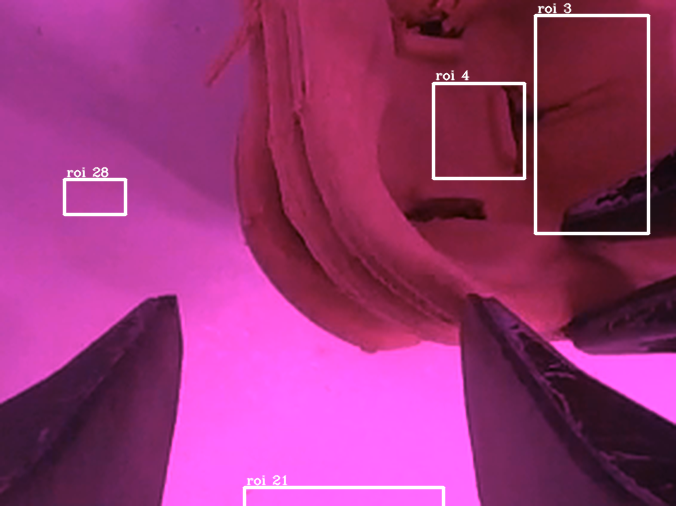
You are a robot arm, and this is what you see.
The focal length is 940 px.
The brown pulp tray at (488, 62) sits 217 millimeters from the camera.
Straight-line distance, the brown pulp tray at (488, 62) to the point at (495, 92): 7 millimeters.
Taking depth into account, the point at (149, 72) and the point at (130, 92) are 6 millimeters apart.
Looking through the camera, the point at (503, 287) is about 155 millimeters away.
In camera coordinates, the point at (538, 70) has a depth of 215 millimeters.
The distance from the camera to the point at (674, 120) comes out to 192 millimeters.
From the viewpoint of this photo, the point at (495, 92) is 216 millimeters away.
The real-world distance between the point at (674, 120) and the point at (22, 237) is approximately 141 millimeters.
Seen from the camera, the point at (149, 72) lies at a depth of 206 millimeters.
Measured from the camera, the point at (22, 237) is 200 millimeters away.
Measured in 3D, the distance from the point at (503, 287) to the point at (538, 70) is 80 millimeters.
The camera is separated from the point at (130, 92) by 205 millimeters.
